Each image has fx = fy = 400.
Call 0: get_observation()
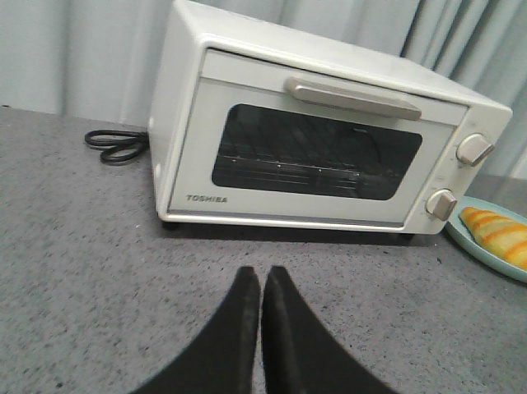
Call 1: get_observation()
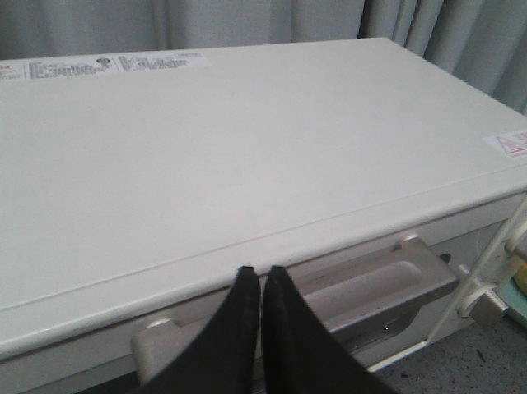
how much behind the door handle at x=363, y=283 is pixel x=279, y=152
1.7in
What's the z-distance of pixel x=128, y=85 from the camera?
9.2in
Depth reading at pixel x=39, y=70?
9.3in
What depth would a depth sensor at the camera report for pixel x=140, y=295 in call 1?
5.1in
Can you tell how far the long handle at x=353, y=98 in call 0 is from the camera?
14.2in
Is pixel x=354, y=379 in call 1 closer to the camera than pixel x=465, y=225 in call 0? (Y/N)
Y
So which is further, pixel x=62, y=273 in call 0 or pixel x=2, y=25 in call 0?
pixel x=2, y=25 in call 0
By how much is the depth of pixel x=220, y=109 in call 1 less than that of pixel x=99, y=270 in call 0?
4.9in
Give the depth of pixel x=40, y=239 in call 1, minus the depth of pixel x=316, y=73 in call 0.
-8.7in
